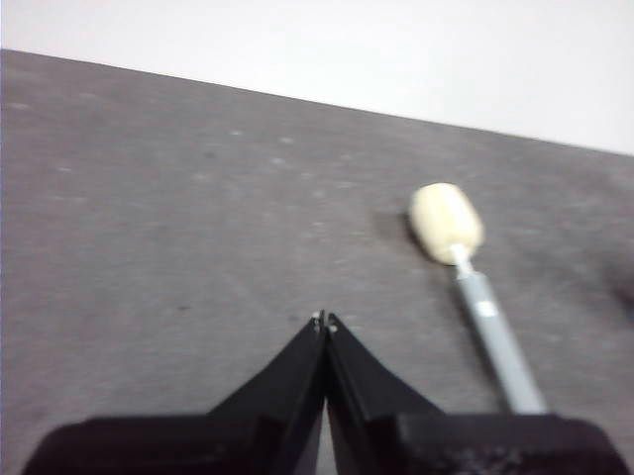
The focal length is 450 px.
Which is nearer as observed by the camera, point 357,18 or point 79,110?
point 79,110

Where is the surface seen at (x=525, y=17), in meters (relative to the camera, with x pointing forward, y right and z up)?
(0.708, 0.315, 0.347)

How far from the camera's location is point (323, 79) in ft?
2.363

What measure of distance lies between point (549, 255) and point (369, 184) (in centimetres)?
20.5

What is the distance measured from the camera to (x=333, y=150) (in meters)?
0.580

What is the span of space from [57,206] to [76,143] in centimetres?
11.9

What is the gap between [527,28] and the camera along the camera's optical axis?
71.9 cm

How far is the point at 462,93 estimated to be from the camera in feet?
2.520

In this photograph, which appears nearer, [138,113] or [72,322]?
[72,322]

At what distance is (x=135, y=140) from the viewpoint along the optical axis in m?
0.478

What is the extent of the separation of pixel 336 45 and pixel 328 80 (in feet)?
0.179

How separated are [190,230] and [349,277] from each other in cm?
13.4

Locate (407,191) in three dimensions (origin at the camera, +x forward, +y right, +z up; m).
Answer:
(0.527, 0.097, 0.055)

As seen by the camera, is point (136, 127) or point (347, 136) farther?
point (347, 136)

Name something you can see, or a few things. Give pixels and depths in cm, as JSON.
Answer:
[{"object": "cup brush", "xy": [466, 273], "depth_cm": 36.9}]

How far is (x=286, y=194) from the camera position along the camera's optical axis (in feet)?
1.491

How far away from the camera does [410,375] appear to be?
0.285 m

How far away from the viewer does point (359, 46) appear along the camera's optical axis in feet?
2.291
